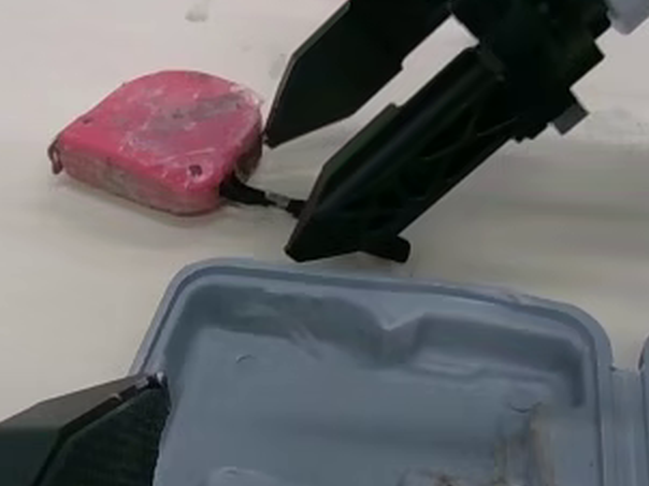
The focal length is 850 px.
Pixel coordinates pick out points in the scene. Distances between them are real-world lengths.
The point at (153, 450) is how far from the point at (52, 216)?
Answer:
In the real scene, the point at (52, 216) and the point at (153, 450) are separated by 22.1 centimeters, point to point.
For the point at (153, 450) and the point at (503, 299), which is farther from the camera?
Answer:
Of the point at (153, 450) and the point at (503, 299), the camera is farther from the point at (503, 299).
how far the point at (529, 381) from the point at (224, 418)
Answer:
The distance of the point at (529, 381) from the point at (224, 418) is about 8.6 centimeters.
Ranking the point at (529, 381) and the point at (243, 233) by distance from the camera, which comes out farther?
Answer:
Of the point at (529, 381) and the point at (243, 233), the one with the larger depth is the point at (243, 233).
